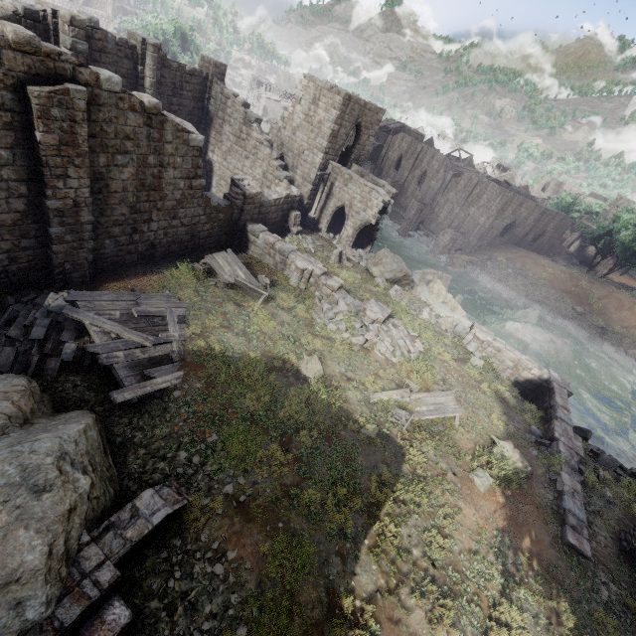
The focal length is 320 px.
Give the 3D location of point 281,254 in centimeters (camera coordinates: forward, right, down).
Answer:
(1797, -205, -357)

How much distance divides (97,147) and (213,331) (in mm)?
7329

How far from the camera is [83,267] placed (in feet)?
40.3

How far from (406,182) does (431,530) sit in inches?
2266

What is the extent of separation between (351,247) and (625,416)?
2643 cm

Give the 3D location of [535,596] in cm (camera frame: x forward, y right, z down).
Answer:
(834, 570, 731)

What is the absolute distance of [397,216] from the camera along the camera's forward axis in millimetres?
53500

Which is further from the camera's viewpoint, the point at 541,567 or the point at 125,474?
the point at 541,567

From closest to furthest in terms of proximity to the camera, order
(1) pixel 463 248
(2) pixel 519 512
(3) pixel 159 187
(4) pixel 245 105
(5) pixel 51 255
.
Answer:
(2) pixel 519 512 → (5) pixel 51 255 → (3) pixel 159 187 → (4) pixel 245 105 → (1) pixel 463 248

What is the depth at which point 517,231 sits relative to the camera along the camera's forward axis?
4562 cm

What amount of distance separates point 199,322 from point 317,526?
836 centimetres

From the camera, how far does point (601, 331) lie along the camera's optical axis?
35.2 m

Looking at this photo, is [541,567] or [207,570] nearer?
[207,570]

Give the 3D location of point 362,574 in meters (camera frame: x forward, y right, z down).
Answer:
(7.61, 1.06, 6.14)

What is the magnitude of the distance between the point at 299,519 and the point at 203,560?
2.39 metres

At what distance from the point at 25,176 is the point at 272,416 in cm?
1050

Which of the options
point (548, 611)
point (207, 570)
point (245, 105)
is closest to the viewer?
point (207, 570)

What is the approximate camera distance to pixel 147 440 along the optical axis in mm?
8539

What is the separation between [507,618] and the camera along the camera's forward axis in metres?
7.71

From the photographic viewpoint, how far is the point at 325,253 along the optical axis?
2303 centimetres

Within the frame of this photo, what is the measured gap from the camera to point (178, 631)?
5926 millimetres

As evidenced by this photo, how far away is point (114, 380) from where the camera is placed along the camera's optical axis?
935cm

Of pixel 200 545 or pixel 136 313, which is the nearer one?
pixel 200 545
